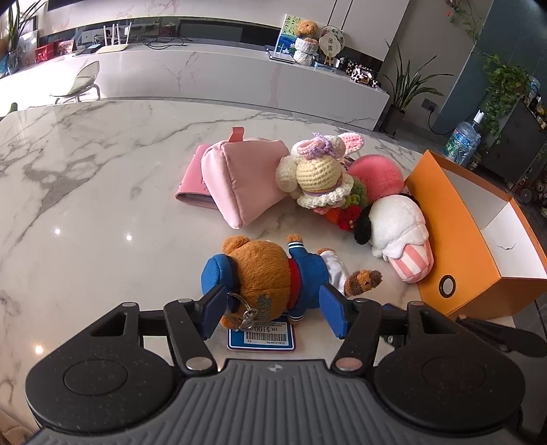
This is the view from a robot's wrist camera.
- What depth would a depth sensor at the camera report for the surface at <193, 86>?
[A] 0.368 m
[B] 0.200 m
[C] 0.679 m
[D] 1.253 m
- D
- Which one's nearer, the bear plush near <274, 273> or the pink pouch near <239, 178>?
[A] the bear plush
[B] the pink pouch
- A
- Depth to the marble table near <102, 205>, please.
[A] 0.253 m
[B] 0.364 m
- A
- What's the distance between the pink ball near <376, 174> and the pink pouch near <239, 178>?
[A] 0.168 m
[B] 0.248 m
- A
